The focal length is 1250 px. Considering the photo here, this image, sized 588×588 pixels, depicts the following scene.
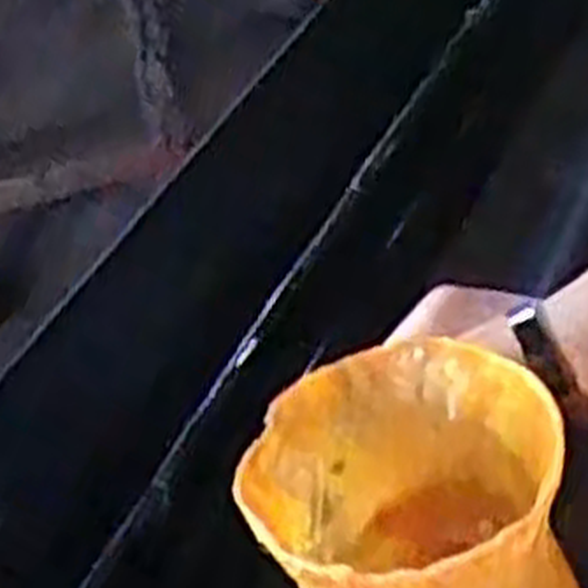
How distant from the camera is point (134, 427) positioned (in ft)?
2.842

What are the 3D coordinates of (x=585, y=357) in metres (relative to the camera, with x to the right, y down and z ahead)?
(0.061, 0.013, 0.262)

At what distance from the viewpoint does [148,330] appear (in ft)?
2.761

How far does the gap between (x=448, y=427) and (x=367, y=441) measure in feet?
0.055

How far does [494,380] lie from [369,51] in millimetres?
566

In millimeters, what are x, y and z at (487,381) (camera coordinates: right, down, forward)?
(38, 17, 244)

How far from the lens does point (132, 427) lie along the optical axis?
866 millimetres

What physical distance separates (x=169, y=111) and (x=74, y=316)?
15.1 centimetres

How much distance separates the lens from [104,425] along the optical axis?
0.868 meters

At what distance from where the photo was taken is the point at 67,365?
0.853 m

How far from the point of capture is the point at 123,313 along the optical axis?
2.754 feet

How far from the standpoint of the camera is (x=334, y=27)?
0.805 m

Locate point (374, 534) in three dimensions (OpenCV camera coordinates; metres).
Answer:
(0.018, 0.053, 0.279)

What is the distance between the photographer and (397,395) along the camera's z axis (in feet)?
0.830

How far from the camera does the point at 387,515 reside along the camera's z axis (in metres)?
0.274

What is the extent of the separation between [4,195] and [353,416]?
0.650 meters
